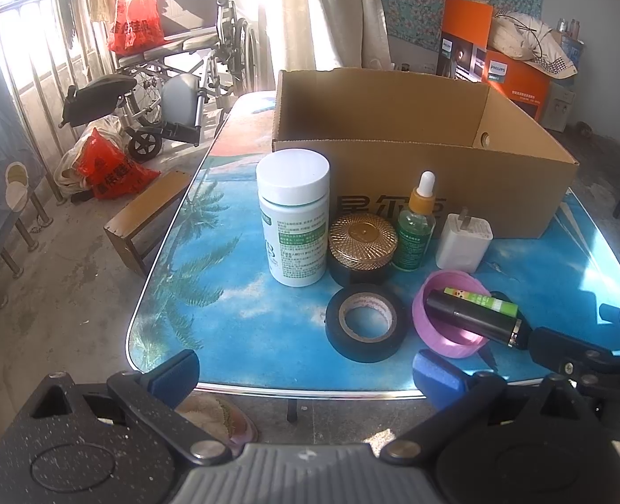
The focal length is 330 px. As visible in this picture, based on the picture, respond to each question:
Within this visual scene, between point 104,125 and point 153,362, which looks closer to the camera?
point 153,362

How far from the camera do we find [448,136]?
1.503 ft

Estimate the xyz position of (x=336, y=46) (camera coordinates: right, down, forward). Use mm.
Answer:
(111, -855, 1191)

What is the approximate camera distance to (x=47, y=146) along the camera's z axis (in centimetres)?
109.2

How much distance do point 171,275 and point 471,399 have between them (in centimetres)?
28.2

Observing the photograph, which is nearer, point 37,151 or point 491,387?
point 491,387

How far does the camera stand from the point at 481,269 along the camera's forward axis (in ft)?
1.002

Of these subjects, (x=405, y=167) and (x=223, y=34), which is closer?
(x=405, y=167)

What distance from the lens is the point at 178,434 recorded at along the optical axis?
0.060 m

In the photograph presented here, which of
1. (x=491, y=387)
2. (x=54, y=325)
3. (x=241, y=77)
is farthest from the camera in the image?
(x=241, y=77)

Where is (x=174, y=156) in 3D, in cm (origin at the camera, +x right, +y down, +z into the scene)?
(-60.3, -43.3, 136.5)

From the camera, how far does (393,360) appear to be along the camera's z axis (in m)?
0.238

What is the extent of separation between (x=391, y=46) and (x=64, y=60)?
182.0 cm

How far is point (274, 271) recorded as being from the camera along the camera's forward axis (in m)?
0.284

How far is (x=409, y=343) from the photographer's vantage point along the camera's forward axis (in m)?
0.247

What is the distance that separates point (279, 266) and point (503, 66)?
1455mm

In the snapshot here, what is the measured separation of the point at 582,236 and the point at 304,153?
40.2cm

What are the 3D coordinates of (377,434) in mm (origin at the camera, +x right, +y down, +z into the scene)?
(141, 371, 599)

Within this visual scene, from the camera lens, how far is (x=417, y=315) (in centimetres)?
24.4

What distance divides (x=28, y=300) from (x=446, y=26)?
7.022 ft

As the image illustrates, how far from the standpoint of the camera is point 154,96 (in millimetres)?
1497

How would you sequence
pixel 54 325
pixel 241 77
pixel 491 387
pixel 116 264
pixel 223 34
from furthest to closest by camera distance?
1. pixel 241 77
2. pixel 223 34
3. pixel 116 264
4. pixel 54 325
5. pixel 491 387

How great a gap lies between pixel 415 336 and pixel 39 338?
1021 mm
